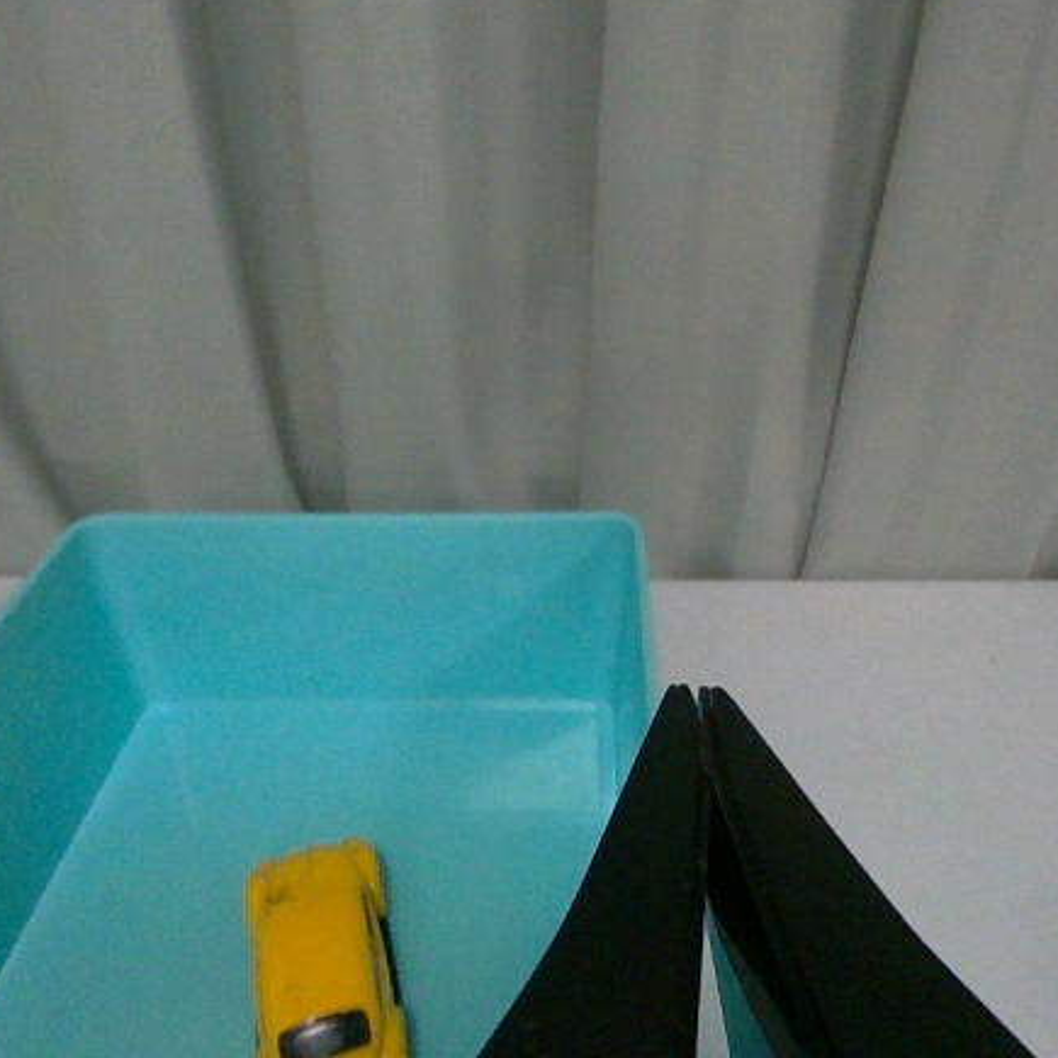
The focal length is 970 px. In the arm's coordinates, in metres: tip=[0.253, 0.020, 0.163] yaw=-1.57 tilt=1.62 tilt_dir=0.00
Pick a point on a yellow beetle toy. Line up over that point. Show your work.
Yellow beetle toy: at (327, 986)
Where the gripper would land: below the image
Gap right in the image: about -0.085 m
Gap up in the image: about 0.114 m
Image right, in the arm's axes = (cos(yaw), sin(yaw)) = (cos(-1.57), sin(-1.57)) = (0.001, -1.000)
Image up, in the arm's axes = (-sin(yaw), cos(yaw)) = (1.000, 0.001)
Move = gap right * image right + gap up * image up = -0.085 * (0.001, -1.000) + 0.114 * (1.000, 0.001) = (0.114, 0.085) m
Target = tip + move = (0.253, 0.020) + (0.114, 0.085) = (0.367, 0.105) m
Length of the move = sqrt(0.114^2 + 0.085^2) = 0.142 m
Already lined up (within 0.02 m)? 0.142 >= 0.02, so no
